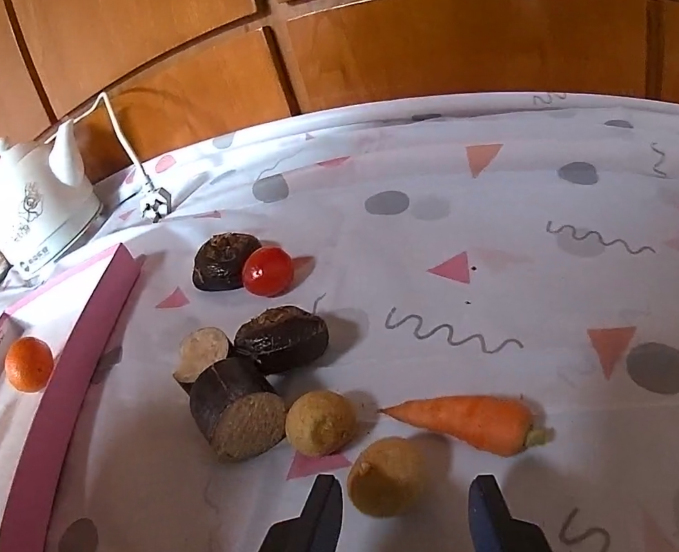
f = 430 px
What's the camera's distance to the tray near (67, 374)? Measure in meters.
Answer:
0.21 m
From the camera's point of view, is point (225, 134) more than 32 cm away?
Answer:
yes
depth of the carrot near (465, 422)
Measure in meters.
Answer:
0.13 m
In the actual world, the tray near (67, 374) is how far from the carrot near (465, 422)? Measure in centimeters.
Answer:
22 cm
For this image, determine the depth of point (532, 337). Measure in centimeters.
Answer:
17 cm
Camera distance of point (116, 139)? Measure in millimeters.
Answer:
516 mm
